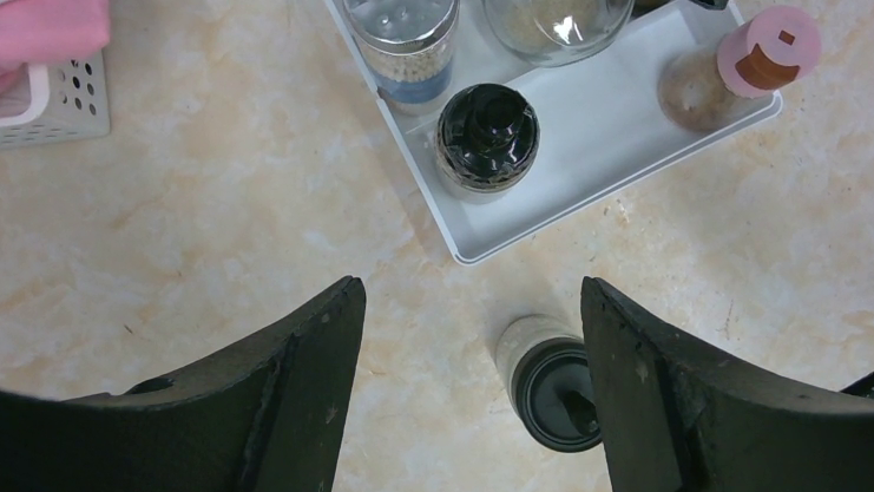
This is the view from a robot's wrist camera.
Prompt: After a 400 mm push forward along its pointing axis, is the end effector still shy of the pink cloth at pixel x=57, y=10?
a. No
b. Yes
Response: a

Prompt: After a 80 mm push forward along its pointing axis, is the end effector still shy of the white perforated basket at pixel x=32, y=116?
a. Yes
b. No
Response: a

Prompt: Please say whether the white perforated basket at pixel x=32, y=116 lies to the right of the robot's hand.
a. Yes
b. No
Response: b

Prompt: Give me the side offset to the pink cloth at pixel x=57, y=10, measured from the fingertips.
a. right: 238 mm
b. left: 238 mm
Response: b

